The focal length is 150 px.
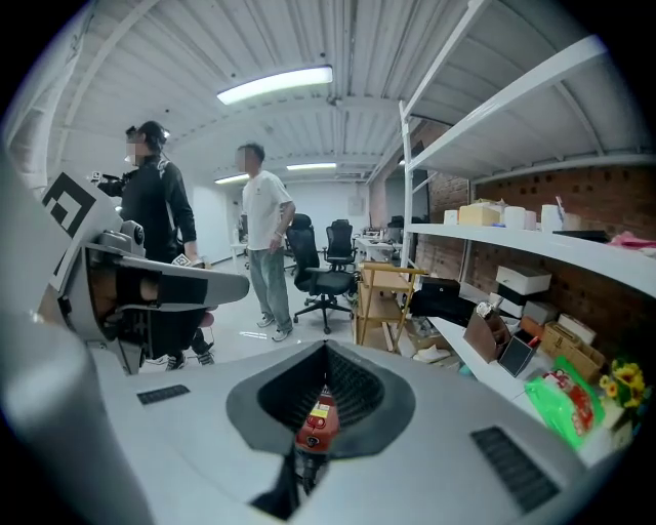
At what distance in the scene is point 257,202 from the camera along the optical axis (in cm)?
109.7

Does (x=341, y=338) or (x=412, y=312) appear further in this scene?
(x=341, y=338)

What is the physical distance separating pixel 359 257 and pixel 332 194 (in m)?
2.545

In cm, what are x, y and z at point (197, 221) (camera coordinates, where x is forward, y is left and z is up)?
(350.0, 358.9, 124.6)

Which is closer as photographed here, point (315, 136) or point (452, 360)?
point (452, 360)

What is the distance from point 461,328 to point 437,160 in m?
0.895

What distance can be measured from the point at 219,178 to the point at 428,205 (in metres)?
4.997

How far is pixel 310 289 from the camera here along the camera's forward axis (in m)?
1.426

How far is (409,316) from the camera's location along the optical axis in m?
1.031

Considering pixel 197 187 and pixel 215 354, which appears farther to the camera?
pixel 197 187

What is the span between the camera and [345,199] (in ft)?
15.656

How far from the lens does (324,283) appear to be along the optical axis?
1.488 m

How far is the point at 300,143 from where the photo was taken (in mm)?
2891

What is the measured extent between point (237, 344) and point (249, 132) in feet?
11.321

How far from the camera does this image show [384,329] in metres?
1.351

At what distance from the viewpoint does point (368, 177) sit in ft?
14.931

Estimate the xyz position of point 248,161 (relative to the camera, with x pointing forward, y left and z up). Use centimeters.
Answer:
(99.3, 60.2, 81.5)
